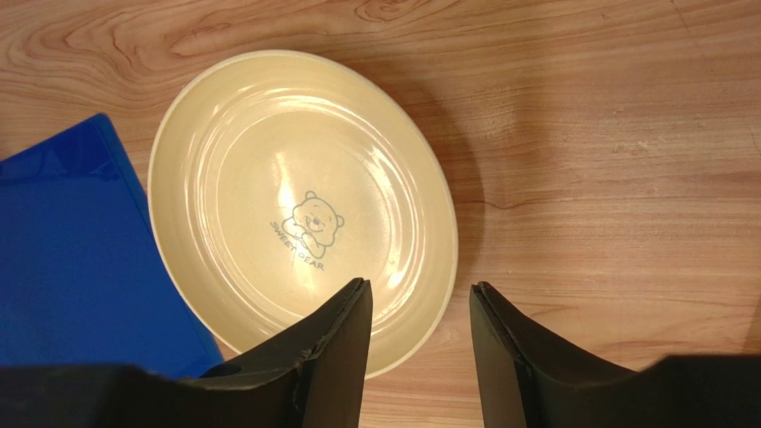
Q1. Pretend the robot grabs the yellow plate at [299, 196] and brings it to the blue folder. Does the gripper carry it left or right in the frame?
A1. left

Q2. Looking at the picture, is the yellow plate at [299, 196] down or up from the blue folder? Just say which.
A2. up

